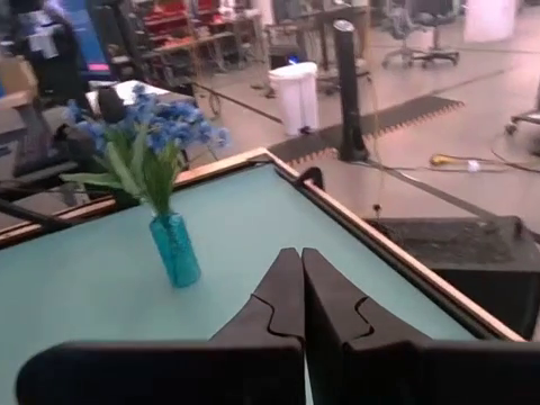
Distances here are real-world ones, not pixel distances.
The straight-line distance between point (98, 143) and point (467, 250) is 35.8 inches.
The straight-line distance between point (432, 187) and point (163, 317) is 88.4 inches.
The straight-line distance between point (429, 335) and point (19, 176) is 44.0 inches.
